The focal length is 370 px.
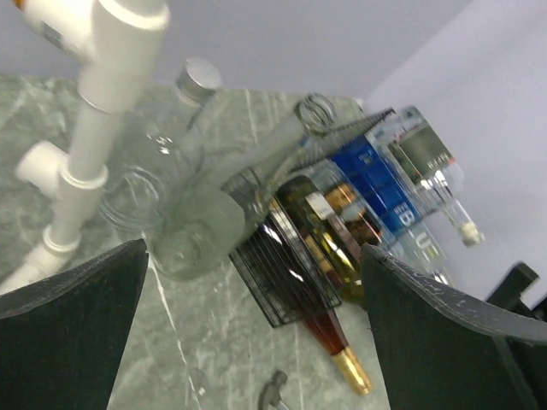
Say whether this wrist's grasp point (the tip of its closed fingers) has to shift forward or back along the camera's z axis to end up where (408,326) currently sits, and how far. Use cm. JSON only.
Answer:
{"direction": "back", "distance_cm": 4.9}

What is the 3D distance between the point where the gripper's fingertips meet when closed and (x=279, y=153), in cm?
15.9

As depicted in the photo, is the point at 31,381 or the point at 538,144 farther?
the point at 538,144

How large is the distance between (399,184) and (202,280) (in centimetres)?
35.5

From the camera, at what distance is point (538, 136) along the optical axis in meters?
0.682

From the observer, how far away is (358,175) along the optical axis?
0.658m

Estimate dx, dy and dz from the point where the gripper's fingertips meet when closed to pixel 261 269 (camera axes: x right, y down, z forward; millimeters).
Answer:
(-7, 70, 354)

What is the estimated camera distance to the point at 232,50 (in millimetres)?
601

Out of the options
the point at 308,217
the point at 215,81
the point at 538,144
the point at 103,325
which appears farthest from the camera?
the point at 538,144

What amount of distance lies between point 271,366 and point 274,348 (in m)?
0.025

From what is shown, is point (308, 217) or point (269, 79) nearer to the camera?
point (308, 217)

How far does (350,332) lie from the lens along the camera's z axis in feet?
1.893

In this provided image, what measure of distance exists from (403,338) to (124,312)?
90 mm

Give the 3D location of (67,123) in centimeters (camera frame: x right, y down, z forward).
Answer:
(-27.1, -10.7, 47.7)

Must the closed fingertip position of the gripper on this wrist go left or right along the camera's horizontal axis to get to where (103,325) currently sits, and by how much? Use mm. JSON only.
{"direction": "left", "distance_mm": 42}

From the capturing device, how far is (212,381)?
1.413ft

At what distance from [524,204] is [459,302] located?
2.507ft

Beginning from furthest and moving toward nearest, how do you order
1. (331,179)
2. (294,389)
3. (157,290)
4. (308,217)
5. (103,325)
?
(331,179) → (308,217) → (294,389) → (157,290) → (103,325)

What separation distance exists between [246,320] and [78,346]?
0.413 metres

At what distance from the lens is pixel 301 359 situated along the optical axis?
50.8cm

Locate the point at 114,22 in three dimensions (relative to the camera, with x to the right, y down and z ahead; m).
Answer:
(-0.073, -0.083, 0.167)

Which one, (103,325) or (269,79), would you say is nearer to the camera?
(103,325)

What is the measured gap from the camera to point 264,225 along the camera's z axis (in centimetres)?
48.4

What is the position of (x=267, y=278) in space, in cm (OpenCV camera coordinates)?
(-0.8, 10.0, 50.1)

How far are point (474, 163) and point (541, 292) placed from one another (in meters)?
0.278

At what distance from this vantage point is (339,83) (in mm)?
828

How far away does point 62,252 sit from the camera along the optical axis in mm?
365
